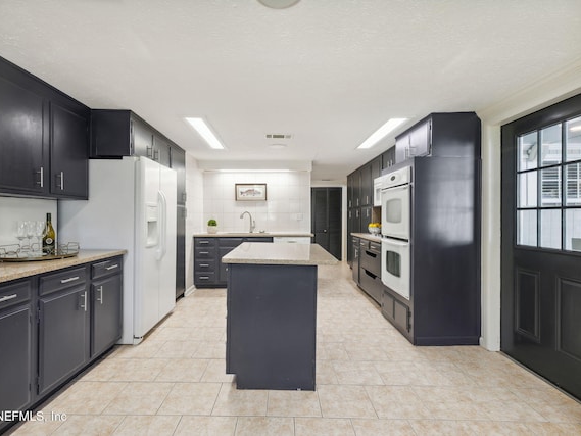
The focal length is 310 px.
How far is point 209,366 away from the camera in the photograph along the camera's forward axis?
98.7 inches

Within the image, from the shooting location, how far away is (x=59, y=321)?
2.04 m

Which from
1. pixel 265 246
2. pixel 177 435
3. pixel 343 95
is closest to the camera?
pixel 177 435

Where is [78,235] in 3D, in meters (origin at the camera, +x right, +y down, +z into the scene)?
(-2.01, 0.16, 2.86)

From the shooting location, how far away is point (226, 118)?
3208 mm

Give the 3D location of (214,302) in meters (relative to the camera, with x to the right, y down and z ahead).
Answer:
(-1.07, 1.20, 4.34)

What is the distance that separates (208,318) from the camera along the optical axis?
3.69 m

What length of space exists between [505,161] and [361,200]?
327 centimetres

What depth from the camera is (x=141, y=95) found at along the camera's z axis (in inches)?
102

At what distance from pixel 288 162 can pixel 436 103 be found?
3.21 metres

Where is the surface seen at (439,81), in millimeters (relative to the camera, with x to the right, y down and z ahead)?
(1105, -1018, 2340)

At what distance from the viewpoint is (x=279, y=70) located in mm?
2141

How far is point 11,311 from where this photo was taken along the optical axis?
5.48 feet

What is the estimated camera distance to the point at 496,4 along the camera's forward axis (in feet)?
4.93

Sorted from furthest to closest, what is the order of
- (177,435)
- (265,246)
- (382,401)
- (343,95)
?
(265,246), (343,95), (382,401), (177,435)

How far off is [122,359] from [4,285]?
1274mm

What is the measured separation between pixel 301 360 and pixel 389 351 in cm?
107

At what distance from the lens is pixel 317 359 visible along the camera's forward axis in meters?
2.68

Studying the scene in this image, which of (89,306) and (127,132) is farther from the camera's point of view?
(127,132)

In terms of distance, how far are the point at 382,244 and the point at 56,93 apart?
11.7ft

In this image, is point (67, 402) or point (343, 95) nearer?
point (67, 402)

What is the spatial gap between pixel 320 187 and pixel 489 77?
21.7 ft

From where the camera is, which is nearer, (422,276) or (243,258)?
(243,258)
